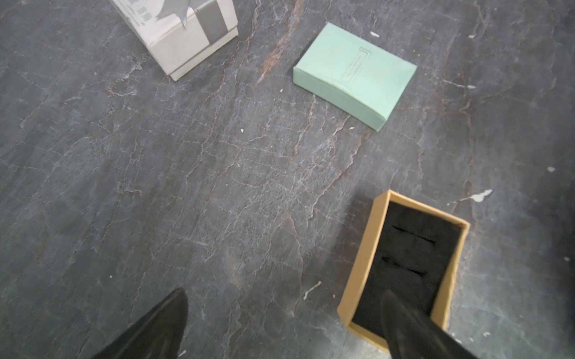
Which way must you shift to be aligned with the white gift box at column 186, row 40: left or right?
Left.

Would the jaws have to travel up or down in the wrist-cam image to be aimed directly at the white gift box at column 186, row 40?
Up.

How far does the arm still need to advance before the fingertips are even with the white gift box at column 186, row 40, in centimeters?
12.8 centimetres.

